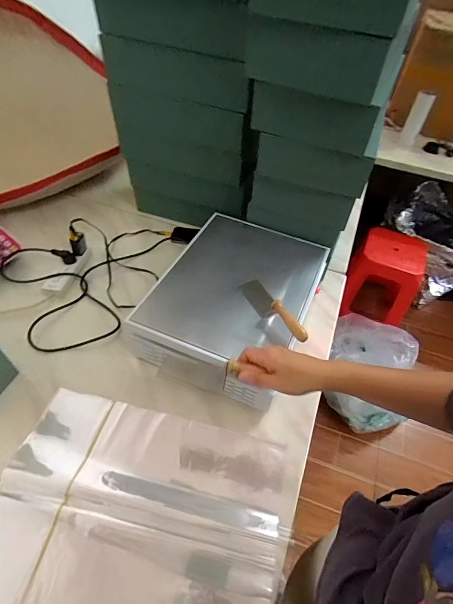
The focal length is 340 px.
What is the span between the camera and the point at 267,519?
552mm

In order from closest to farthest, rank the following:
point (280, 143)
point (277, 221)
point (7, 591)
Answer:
point (7, 591) < point (280, 143) < point (277, 221)

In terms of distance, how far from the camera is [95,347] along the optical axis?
2.515ft

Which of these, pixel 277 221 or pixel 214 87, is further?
pixel 277 221

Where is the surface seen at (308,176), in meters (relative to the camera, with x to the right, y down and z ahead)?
(0.184, -0.279, 0.763)

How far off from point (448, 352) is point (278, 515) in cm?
164.1

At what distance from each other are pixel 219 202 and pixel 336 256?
0.425 m

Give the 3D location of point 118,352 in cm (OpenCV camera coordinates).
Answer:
(-23.9, 11.3, 76.1)

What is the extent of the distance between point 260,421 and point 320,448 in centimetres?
84.2

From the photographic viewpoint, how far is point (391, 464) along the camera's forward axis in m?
1.329

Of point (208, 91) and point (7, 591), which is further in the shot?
point (208, 91)

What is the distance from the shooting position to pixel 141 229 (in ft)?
3.457

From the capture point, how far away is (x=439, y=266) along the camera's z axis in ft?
5.632

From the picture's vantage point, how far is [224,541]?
53.2 centimetres

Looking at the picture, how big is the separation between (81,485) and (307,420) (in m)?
0.430

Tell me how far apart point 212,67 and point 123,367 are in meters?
0.639

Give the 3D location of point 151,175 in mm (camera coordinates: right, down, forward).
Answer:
(-208, -353, 978)

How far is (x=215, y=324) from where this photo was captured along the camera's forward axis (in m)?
0.690

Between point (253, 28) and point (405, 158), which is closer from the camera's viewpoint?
point (253, 28)

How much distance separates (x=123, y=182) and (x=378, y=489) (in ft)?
4.741

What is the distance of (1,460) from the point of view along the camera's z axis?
607 mm

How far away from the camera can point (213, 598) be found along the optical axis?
1.628 ft

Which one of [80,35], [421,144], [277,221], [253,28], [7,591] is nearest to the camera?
[7,591]
